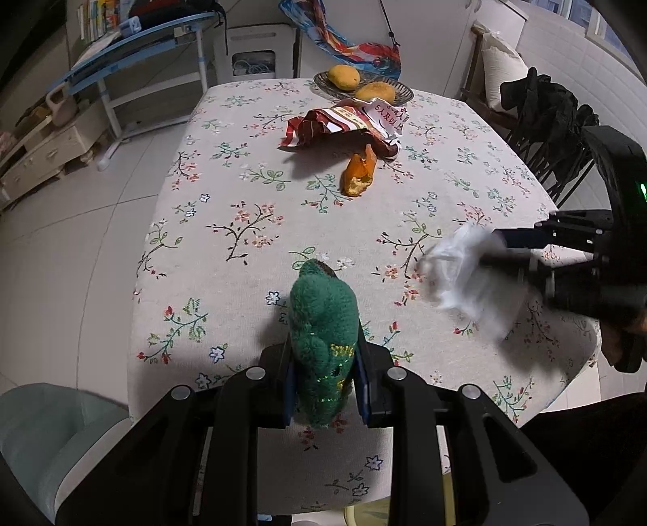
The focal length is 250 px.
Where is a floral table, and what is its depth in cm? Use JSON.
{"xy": [242, 202], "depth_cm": 18.1}
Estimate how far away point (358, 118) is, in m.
0.184
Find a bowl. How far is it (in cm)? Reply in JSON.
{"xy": [400, 87], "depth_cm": 32.0}
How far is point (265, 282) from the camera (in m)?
0.149
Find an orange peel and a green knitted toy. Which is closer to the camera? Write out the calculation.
Orange peel: at (358, 173), depth: about 18.6 cm
Green knitted toy: at (323, 323), depth: about 8.2 cm
Comparison: 8.2 < 18.6
Closer to the camera: green knitted toy
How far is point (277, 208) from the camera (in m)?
0.181
